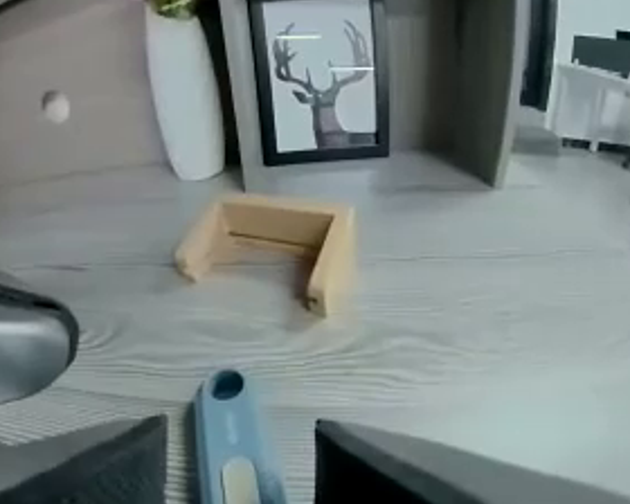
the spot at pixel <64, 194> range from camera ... 37.2 cm
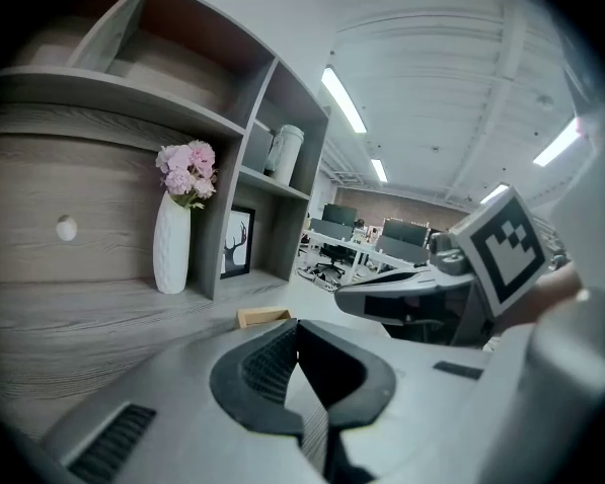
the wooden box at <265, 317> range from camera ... 24.3 cm
